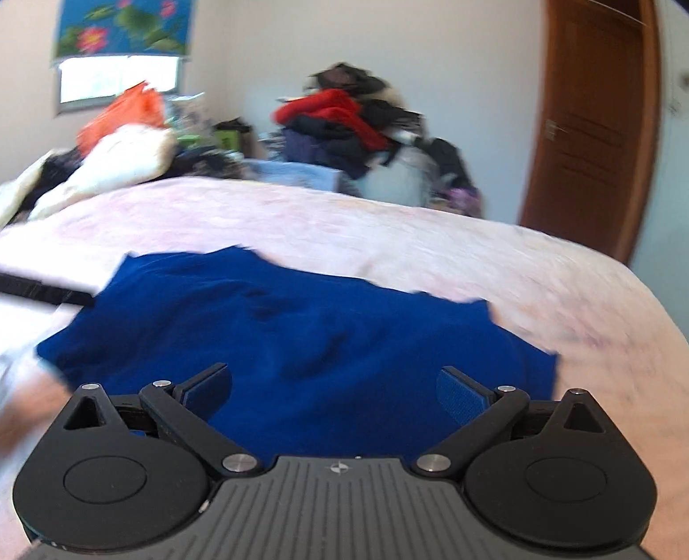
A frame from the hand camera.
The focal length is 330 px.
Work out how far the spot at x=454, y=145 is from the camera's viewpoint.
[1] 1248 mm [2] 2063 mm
[2]

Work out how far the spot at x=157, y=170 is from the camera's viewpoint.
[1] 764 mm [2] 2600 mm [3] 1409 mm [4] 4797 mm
[1]

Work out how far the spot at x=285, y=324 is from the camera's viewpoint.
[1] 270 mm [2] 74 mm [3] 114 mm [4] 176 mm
[1]

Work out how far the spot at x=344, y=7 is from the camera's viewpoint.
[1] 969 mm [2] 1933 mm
[2]

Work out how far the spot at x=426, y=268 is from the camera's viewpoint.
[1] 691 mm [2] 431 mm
[2]

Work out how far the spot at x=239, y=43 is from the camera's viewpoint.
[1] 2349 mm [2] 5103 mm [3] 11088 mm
[1]

